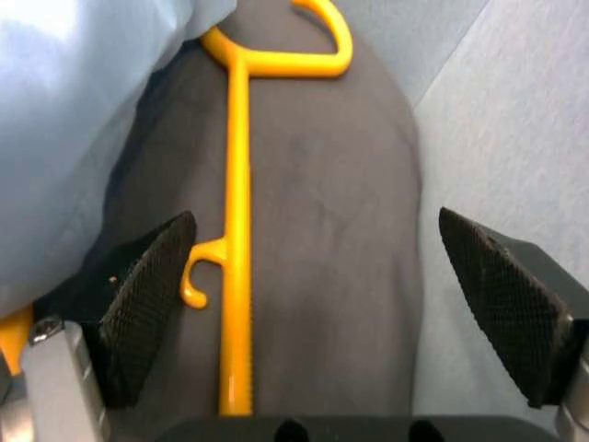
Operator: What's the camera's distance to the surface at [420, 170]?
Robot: Roughly 24.8 centimetres
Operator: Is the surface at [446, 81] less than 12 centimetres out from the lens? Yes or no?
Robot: No
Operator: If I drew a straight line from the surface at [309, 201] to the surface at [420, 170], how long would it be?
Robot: Roughly 12.7 centimetres
